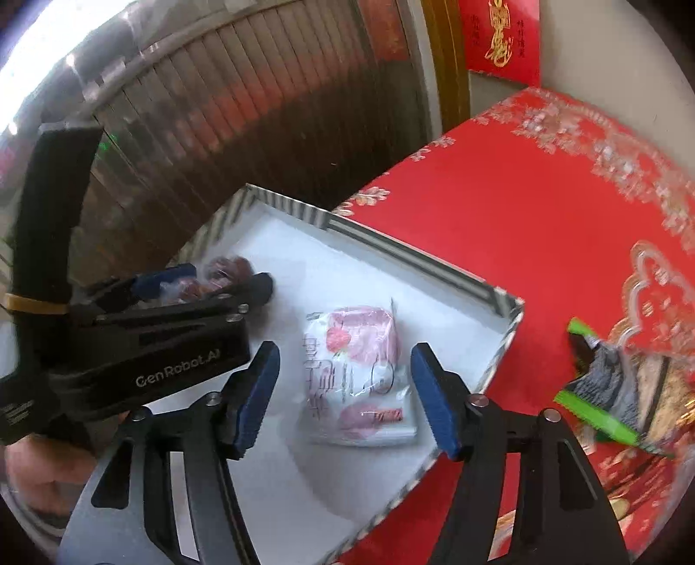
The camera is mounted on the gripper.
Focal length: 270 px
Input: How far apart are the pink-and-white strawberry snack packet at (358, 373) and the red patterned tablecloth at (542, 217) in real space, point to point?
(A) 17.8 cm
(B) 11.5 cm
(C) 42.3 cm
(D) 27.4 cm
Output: A
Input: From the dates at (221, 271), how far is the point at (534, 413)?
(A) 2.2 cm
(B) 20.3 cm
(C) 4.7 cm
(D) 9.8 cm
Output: B
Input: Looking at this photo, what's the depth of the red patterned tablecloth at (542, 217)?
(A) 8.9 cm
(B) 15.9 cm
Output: B
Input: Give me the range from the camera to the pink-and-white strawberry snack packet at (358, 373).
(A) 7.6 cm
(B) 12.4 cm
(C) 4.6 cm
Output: B
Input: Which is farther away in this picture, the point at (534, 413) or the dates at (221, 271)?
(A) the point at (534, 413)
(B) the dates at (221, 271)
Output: B
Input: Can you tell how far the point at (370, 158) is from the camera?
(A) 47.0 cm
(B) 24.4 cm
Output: A
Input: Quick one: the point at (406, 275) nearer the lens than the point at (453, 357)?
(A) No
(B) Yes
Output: A
